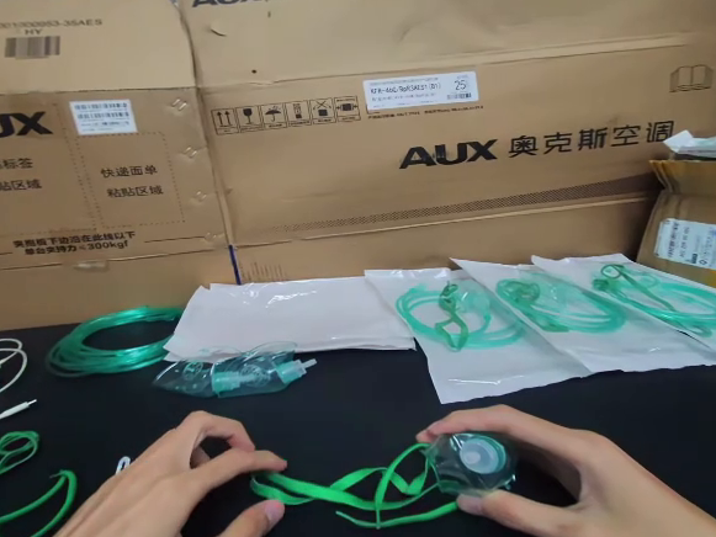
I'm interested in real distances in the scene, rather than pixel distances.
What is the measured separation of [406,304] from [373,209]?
0.162m

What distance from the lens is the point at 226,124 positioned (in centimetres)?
43.4

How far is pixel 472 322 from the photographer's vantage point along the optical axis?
18.17 inches

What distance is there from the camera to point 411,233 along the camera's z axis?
531 millimetres

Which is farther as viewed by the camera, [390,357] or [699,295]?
[699,295]

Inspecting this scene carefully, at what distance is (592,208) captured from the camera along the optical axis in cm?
57.2

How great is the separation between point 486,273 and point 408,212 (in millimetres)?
154

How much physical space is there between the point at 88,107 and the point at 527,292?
60.1cm

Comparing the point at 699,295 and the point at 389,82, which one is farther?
the point at 699,295

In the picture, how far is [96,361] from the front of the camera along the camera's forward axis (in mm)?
425

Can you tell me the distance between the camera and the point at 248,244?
1.688 ft

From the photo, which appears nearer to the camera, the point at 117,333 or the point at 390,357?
the point at 390,357

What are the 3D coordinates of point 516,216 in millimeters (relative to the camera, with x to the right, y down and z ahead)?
(219, -99, 546)

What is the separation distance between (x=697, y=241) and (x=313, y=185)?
494 millimetres

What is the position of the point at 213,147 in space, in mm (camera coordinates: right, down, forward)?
(-181, -199, 447)

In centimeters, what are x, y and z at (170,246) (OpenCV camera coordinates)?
(-24.8, -4.0, 49.9)

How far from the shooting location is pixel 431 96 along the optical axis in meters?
0.446

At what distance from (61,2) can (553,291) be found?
2.520 feet

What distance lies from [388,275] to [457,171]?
20.6 cm

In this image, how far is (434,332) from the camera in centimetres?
43.8

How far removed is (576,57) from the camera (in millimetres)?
451
